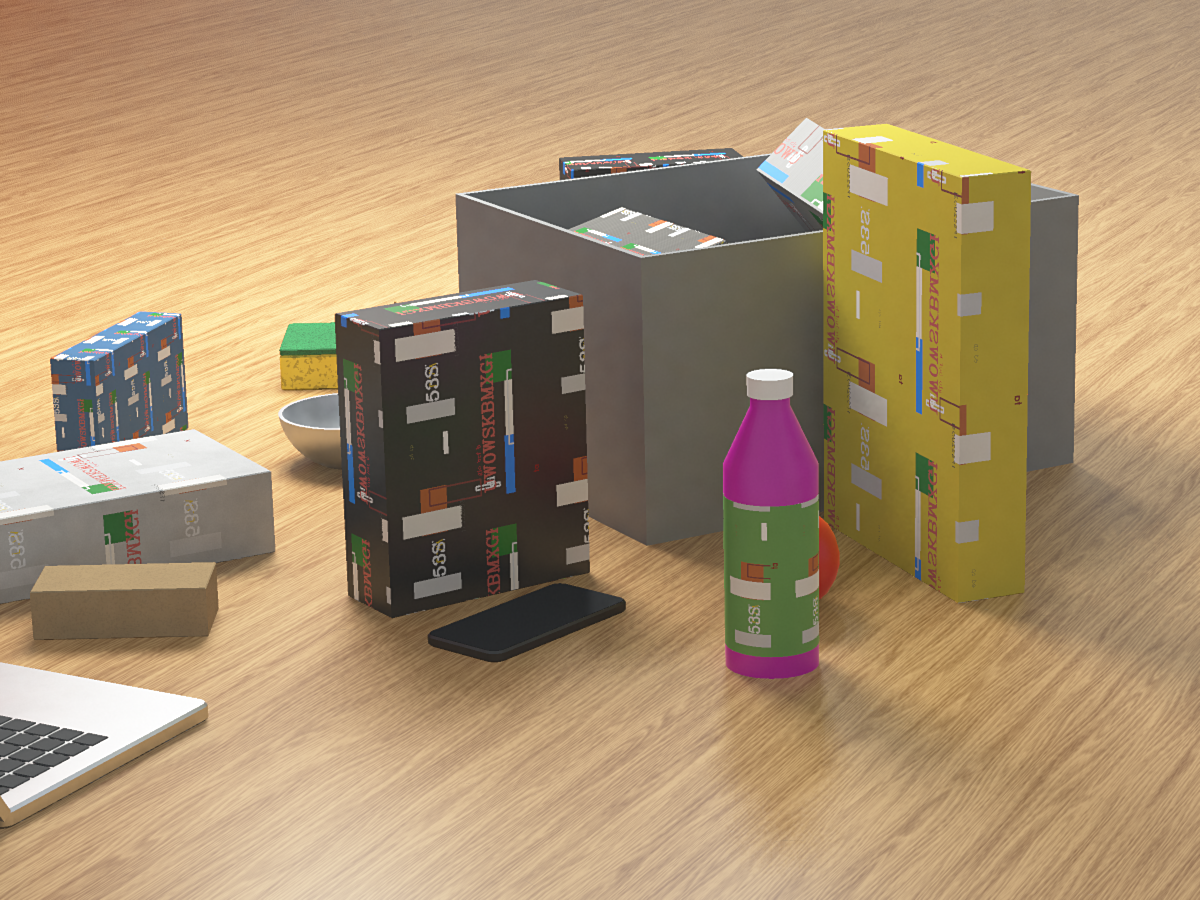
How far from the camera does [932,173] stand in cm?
207.5

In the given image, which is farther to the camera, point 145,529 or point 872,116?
point 872,116

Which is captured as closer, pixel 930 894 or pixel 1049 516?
pixel 930 894

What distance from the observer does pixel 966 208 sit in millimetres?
2044

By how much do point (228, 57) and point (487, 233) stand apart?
2.411 metres

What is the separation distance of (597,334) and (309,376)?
0.517 metres

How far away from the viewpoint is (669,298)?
222.5cm

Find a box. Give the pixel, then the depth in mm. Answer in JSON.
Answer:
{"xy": [463, 445], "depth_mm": 2119}

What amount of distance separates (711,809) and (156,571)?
1.722 feet

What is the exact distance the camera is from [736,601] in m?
1.980

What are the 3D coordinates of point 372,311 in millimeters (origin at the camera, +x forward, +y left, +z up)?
(2112, 159, 97)

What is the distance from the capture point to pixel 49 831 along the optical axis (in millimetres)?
1764

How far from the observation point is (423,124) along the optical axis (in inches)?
161.15

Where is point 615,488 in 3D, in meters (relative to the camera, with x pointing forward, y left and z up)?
(2.294, -0.012, -0.029)

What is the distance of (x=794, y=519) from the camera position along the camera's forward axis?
1.956 metres

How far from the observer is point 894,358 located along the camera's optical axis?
7.100 feet

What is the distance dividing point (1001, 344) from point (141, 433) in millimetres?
797

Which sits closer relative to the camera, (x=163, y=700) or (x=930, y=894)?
(x=930, y=894)
